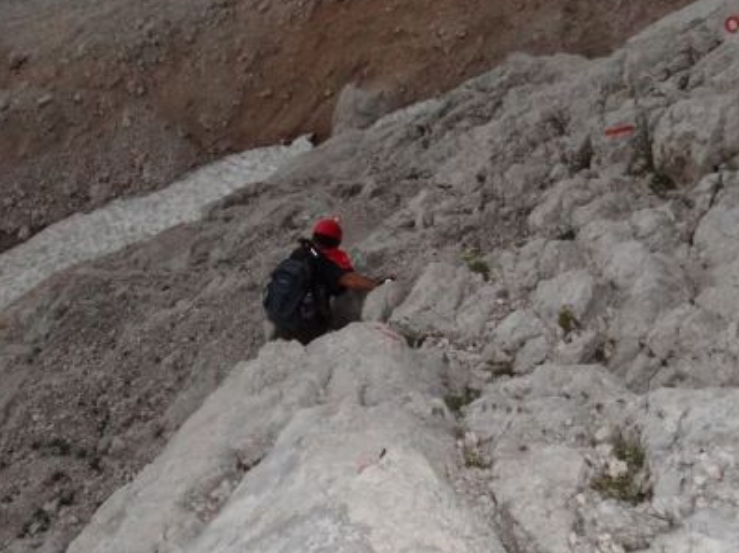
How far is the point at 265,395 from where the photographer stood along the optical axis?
30.3 ft

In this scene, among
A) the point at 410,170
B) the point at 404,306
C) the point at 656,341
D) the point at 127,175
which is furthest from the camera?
the point at 127,175

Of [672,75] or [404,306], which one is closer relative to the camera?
[404,306]

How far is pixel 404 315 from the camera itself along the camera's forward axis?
10.2 meters

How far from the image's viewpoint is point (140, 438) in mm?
11111

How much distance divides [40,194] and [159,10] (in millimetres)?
5252

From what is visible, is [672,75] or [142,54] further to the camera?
[142,54]

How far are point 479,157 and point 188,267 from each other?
5028mm

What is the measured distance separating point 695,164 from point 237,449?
5949 millimetres

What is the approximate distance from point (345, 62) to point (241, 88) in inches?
96.4

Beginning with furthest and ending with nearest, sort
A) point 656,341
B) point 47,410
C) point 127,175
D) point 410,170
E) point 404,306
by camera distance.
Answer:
1. point 127,175
2. point 410,170
3. point 47,410
4. point 404,306
5. point 656,341

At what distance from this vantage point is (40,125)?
828 inches

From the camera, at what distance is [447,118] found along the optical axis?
16.4 m

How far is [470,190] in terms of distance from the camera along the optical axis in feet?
42.2

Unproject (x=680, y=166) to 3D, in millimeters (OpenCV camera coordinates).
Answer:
(3553, -1253, 10733)

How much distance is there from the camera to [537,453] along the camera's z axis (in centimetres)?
727

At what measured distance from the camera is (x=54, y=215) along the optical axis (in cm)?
2033

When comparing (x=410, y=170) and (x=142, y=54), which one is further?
(x=142, y=54)

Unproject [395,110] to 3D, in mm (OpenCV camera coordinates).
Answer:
(554, -3517, 19971)

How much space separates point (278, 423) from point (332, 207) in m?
6.89

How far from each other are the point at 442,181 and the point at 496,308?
4.13 metres

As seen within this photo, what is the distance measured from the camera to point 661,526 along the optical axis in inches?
254

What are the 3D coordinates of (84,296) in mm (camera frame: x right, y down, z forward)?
(-4418, 320, 14491)
